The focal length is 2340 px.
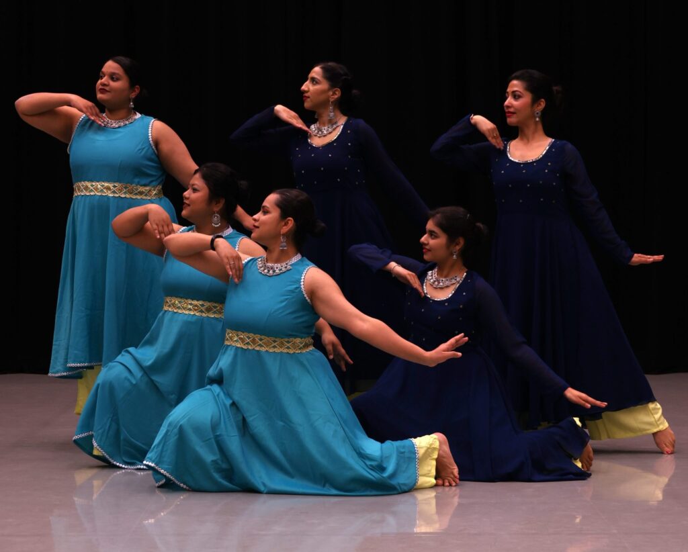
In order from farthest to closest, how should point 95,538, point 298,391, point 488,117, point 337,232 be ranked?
point 488,117
point 337,232
point 298,391
point 95,538

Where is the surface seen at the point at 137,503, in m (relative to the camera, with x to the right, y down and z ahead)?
(-0.62, 0.69, 7.08)

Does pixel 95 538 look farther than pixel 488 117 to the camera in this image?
No

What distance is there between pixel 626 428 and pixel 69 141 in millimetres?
2473

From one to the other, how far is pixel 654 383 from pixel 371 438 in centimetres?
431

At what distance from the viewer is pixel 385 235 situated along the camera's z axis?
9188 mm

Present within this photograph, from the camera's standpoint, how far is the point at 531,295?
344 inches

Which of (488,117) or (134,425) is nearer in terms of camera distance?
(134,425)

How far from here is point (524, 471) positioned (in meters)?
7.76

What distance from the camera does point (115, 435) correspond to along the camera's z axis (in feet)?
26.6

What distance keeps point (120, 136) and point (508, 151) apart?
1487mm

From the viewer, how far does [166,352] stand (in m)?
8.13

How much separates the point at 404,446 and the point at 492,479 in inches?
15.5

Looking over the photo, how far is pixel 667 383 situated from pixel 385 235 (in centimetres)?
311

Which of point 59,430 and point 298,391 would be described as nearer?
point 298,391

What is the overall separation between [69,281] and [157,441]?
1.96m

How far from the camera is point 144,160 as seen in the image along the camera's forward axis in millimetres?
8972

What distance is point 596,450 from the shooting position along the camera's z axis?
893 centimetres

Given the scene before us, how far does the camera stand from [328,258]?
9056 millimetres

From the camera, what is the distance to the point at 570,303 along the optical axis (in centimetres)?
874

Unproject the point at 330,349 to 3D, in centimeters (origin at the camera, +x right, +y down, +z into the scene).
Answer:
(-5, 26, 817)

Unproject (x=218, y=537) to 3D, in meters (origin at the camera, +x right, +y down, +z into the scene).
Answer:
(-0.34, 0.71, 6.34)

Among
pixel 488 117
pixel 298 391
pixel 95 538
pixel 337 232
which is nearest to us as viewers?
pixel 95 538
